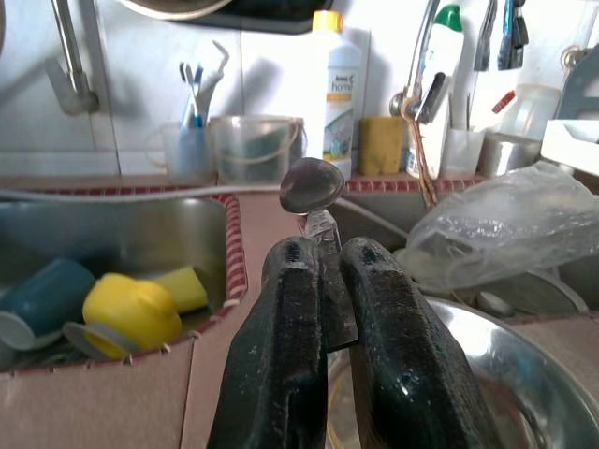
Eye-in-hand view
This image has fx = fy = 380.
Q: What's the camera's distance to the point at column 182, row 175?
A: Roughly 52.7 centimetres from the viewpoint.
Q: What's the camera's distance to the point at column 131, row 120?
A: Roughly 54.5 centimetres from the viewpoint.
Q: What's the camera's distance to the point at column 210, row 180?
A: Roughly 53.9 centimetres from the viewpoint.
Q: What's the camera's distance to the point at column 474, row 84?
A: Roughly 62.0 centimetres from the viewpoint.
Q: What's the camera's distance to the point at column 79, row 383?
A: Roughly 20.6 centimetres from the viewpoint.
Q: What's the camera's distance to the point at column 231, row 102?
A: Roughly 56.2 centimetres from the viewpoint.
